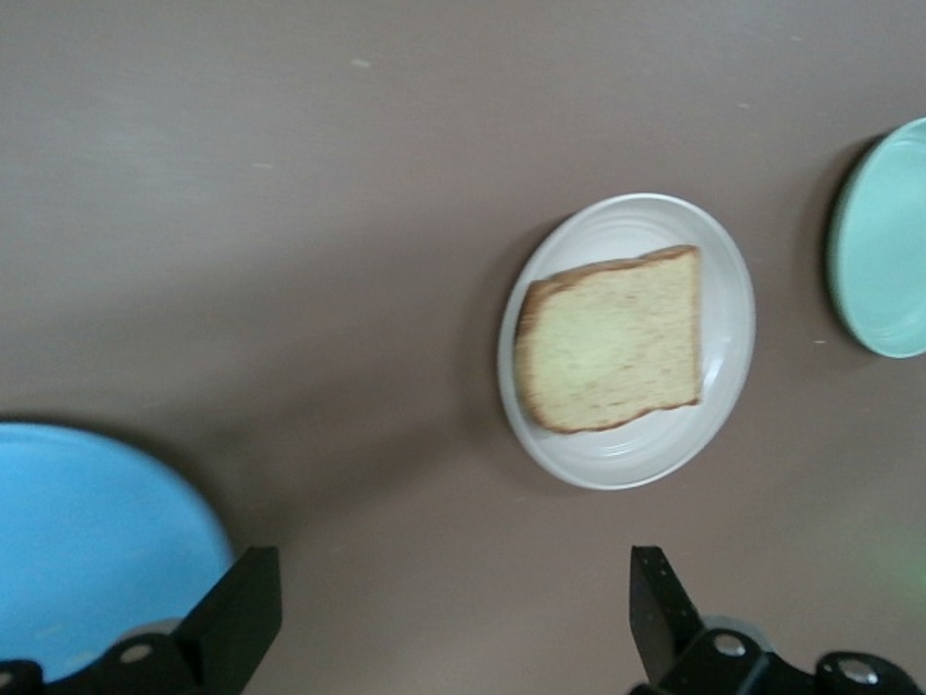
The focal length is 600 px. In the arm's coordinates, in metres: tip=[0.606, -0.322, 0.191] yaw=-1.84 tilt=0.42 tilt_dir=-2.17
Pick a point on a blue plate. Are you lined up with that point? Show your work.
Blue plate: pixel (114, 548)
Where the gripper would land: (344, 375)
Offset right in the image ≈ -0.124 m
Offset up in the image ≈ -0.073 m
Image right, in the arm's axes = (cos(yaw), sin(yaw)) = (cos(-1.84), sin(-1.84)) = (-0.266, -0.964)
Image up, in the arm's axes = (-sin(yaw), cos(yaw)) = (0.964, -0.266)
Move = offset right × image right + offset up × image up = -0.124 × (-0.266, -0.964) + (-0.073) × (0.964, -0.266) = (-0.037, 0.139) m
Goal = tip + move = (0.606, -0.322) + (-0.037, 0.139) = (0.569, -0.183) m
Length of the move = √((-0.037)² + 0.139²) = 0.144 m
Lined up (within 0.02 m)? 0.144 ≥ 0.02, so no
